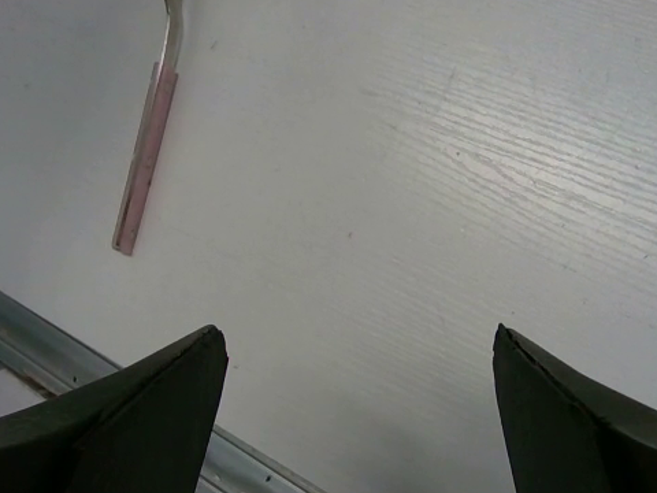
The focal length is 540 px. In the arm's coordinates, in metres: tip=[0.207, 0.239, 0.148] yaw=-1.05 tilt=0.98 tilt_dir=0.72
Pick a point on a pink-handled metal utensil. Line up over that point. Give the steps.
Pink-handled metal utensil: at (148, 155)
Going straight down, the gripper lands at: (439, 329)
Error right in the picture ≈ -0.177 m
Error up in the picture ≈ 0.102 m
Picture right, in the arm's axes = (cos(yaw), sin(yaw)) = (cos(-1.05), sin(-1.05)) = (0.498, -0.867)
Picture up, in the arm's axes = (-sin(yaw), cos(yaw)) = (0.867, 0.498)
Move = error right · picture right + error up · picture up = -0.177 · (0.498, -0.867) + 0.102 · (0.867, 0.498) = (0.000, 0.204) m
Goal = tip + move = (0.207, 0.239) + (0.000, 0.204) = (0.207, 0.443) m
Distance to move = √(0.000² + 0.204²) = 0.204 m
Lined up before the move (within 0.02 m)? 0.204 ≥ 0.02, so no
